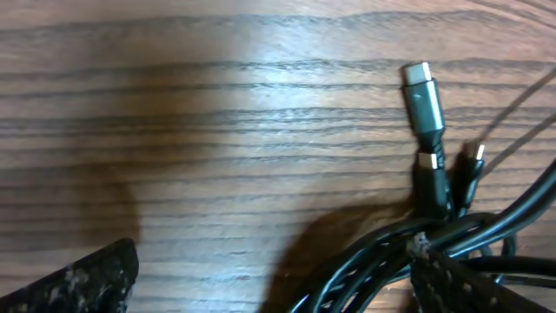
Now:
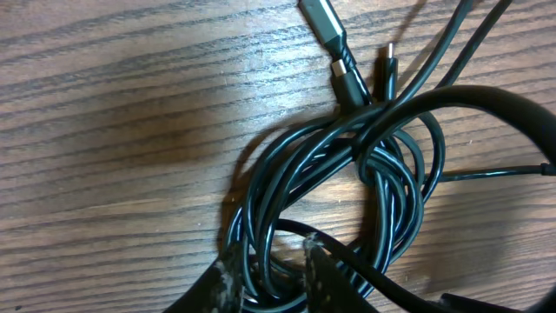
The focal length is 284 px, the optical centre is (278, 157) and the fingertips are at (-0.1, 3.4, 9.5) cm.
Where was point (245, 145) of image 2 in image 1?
[309, 221]
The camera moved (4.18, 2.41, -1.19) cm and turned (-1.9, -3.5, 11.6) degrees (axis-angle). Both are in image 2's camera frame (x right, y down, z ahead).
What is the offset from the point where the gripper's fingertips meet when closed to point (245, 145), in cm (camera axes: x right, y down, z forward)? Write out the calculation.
Same point in image 1: (309, 221)
Lens distortion: small
Corrected for the turn = (309, 221) rotated by (1.9, 3.5, -11.6) degrees = (338, 203)
Disparity in x = 338 - 245 = 93 px
Pixels from centre = 338 - 278 = 60 px
Depth = (focal length * move right - pixels from centre * move ahead) / disparity = (284 * 4.18 - 60 * (-1.19)) / 93 = (1187.12 - (-71.4)) / 93 = 1258.52 / 93 = 13.5 cm
Right of the camera = (x - centre x) * depth / focal length = (245 - 278) * 13.5 / 284 = -1.6 cm
Down from the camera = (y - centre y) * depth / focal length = (145 - 157) * 13.5 / 284 = -0.6 cm
From the fingertips = (right, down, depth) - fingertips = (-1.6, -0.6, 13.5) - (-0.1, 3.4, 9.5) = (-1.5, -4.0, 4.0) cm
Would closing now pinch that exact spot? no
